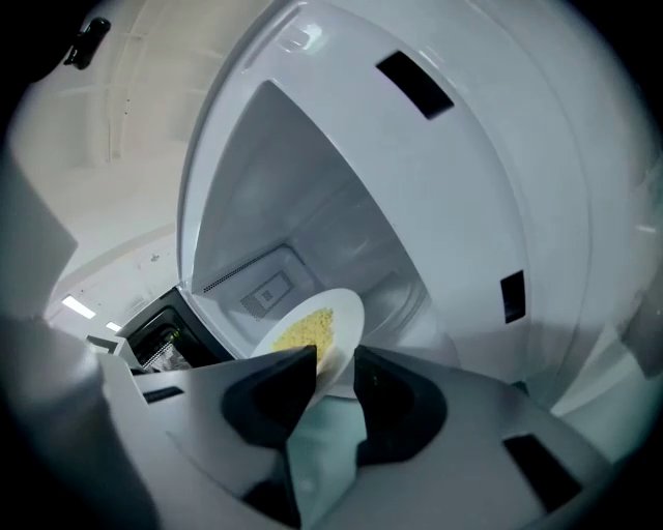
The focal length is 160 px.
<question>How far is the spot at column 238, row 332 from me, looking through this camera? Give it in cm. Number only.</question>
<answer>23.2</answer>
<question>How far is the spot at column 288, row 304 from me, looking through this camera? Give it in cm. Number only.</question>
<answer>35.7</answer>
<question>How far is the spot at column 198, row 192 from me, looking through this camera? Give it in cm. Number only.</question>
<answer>7.6</answer>
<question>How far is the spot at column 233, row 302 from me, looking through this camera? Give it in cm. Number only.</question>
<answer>25.5</answer>
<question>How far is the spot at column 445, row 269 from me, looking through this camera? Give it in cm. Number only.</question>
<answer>5.2</answer>
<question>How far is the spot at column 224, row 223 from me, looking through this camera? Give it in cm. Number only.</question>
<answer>11.6</answer>
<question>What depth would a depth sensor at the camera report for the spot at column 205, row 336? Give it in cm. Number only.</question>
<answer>19.7</answer>
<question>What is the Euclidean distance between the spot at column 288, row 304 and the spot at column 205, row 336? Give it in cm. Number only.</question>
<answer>18.9</answer>
